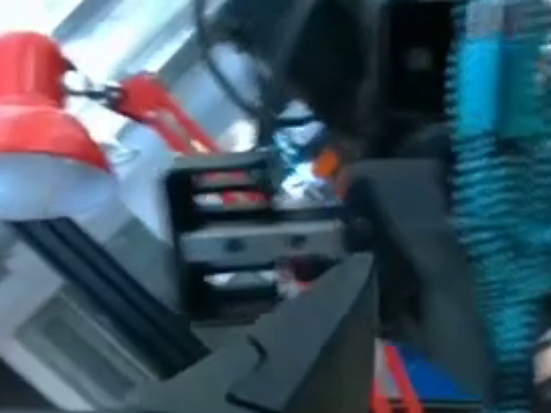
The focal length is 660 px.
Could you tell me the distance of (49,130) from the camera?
19.35 inches

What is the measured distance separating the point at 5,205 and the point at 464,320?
43.4 cm

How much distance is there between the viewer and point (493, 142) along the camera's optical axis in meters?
0.13

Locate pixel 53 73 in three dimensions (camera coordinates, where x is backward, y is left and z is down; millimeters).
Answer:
(-547, 166, -104)

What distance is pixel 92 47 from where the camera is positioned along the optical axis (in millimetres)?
4082

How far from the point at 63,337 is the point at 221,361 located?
5.29 metres

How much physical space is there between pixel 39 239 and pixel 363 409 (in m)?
0.59

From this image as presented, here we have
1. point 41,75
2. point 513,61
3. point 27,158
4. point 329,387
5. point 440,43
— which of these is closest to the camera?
point 329,387

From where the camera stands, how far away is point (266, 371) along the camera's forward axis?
68 mm

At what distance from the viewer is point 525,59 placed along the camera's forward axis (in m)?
0.12

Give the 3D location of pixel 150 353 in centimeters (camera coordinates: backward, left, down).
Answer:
(-66.4, 11.1, 13.7)

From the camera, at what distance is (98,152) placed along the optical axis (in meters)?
0.51

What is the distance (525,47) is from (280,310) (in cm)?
7.8

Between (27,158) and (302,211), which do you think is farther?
(27,158)

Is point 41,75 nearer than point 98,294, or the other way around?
point 41,75

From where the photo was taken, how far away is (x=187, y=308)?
9.12 inches

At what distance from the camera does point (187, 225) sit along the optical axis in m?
0.22
